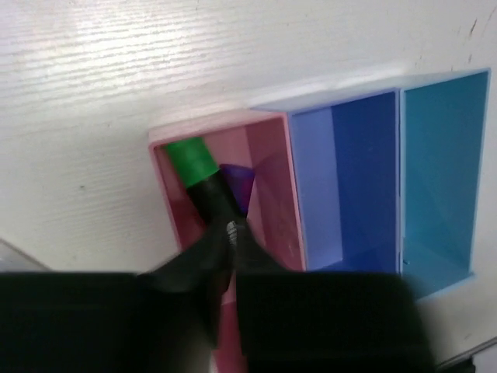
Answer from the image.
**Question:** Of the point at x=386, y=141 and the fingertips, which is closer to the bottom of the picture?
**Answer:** The fingertips are closer to the bottom edge than the point at x=386, y=141.

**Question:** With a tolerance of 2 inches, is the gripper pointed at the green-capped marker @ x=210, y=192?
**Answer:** Yes.

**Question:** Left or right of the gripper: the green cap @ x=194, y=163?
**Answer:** Left, that's it.

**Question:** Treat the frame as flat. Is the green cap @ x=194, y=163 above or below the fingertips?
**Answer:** In the frame, the green cap @ x=194, y=163 is above the fingertips.

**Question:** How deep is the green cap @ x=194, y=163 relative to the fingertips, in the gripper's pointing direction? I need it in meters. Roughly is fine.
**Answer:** The green cap @ x=194, y=163: 0.05 meters.

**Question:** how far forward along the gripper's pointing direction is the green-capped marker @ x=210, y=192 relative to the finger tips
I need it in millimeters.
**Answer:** The green-capped marker @ x=210, y=192: 34 millimeters.

